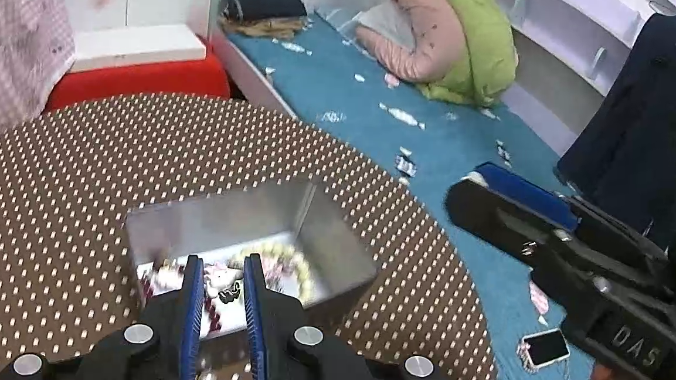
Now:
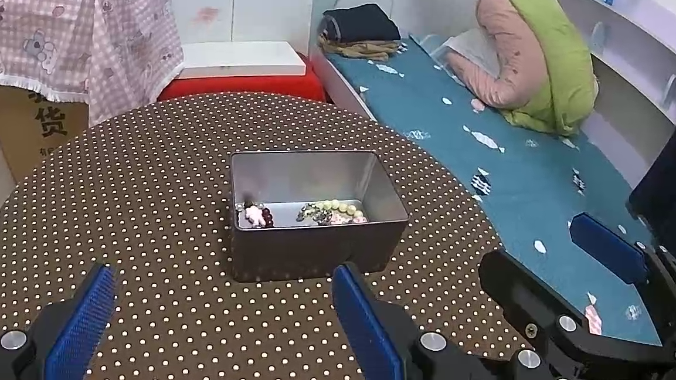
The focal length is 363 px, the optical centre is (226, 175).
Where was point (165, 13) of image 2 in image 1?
[54, 1]
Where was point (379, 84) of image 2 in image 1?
[286, 64]
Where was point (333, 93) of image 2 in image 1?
[236, 76]
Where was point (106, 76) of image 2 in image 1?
out of view
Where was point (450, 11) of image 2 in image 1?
out of view
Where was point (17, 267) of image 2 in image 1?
out of view
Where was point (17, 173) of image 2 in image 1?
out of view
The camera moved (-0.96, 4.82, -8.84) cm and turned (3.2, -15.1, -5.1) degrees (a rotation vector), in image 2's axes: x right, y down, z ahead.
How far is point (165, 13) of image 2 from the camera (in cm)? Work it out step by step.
Same point in image 1: (54, 1)
Lens distortion: too large to triangulate
Depth by eye ≈ 134.2 cm
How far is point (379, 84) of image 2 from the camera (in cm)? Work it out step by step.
Same point in image 1: (286, 64)
Lens distortion: too large to triangulate
Depth by eye ≈ 123.9 cm
